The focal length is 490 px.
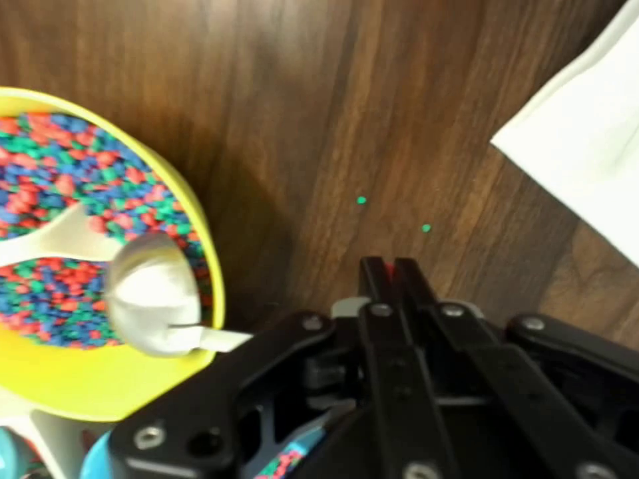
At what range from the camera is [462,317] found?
12.8 centimetres

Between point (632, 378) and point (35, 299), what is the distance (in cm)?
28.5

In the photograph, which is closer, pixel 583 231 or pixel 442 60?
pixel 442 60

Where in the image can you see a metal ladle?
(152, 293)

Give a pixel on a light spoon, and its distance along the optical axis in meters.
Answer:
[63, 235], 0.252 meters

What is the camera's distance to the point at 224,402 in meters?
0.09

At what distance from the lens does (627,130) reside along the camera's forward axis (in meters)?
0.23

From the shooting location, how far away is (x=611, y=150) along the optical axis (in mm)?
233

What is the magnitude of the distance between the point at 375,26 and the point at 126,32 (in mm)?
125

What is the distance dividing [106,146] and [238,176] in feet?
0.23

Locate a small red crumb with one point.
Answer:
(389, 270)

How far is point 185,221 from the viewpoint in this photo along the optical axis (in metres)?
0.23

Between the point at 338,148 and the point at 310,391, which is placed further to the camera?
the point at 338,148

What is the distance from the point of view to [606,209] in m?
0.24

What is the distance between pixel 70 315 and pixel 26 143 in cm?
10.8

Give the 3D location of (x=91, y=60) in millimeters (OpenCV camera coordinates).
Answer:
(-120, -94, 253)

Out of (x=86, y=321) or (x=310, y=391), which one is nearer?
(x=310, y=391)

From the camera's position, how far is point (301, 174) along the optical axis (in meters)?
0.26

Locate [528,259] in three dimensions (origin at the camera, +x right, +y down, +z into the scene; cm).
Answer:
(11.0, 1.0, 26.3)

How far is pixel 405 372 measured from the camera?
97mm
